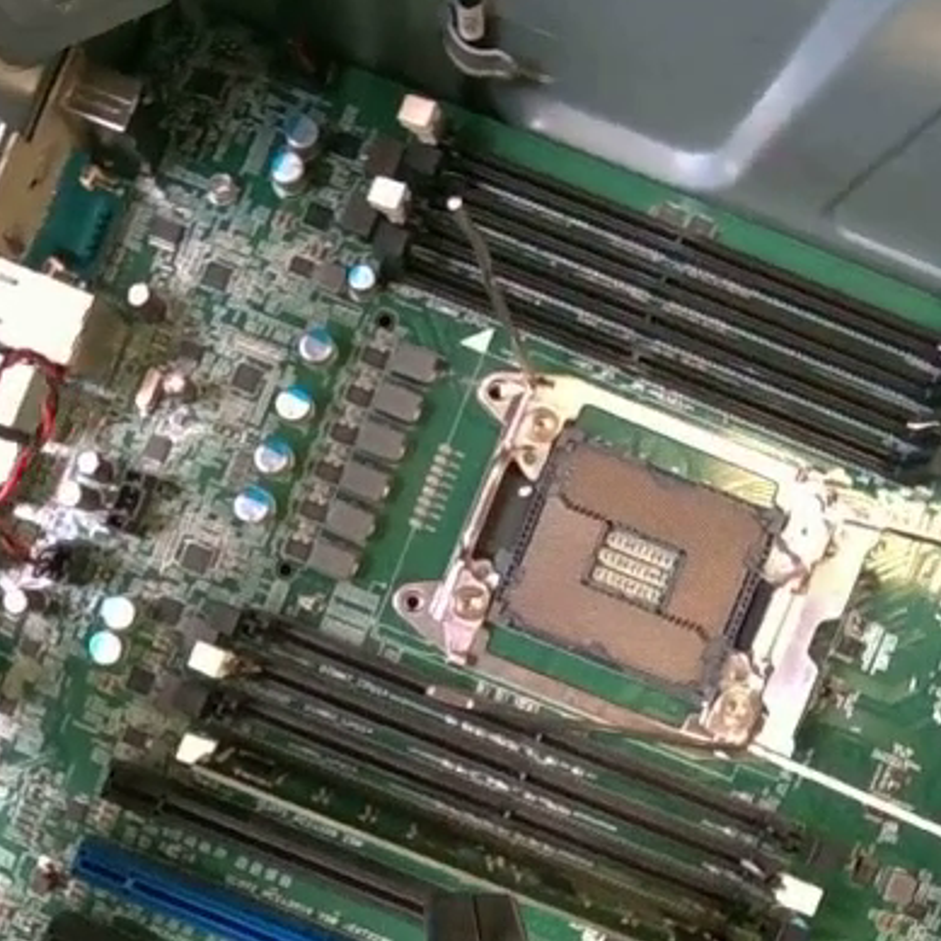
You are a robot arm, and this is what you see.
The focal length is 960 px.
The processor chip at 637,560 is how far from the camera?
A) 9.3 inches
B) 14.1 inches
A
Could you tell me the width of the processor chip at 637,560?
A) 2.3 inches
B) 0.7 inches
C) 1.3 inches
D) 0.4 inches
A
